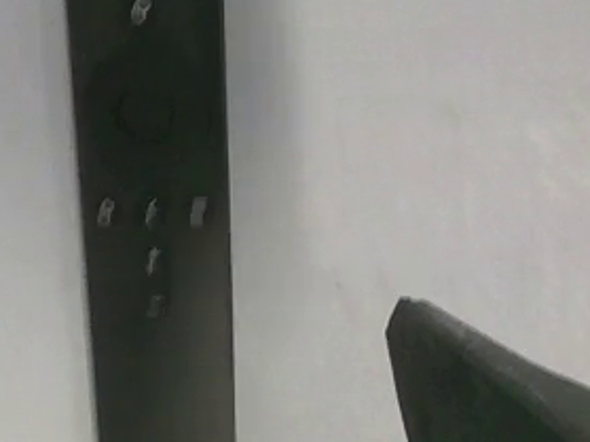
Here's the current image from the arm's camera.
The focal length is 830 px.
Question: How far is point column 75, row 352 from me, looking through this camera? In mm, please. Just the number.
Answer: 228

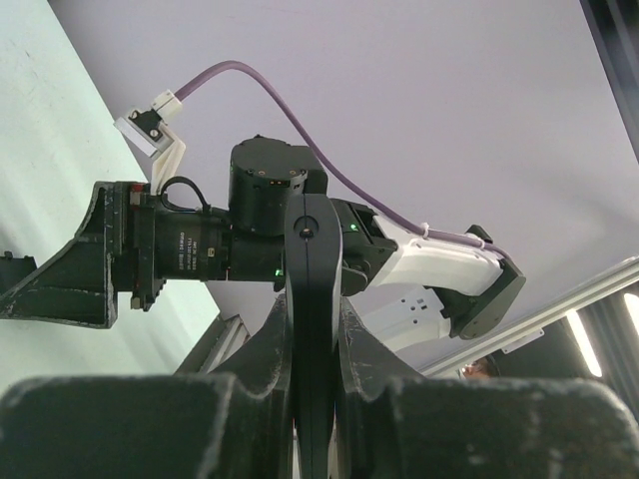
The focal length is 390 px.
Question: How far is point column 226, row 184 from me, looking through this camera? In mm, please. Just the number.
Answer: 797

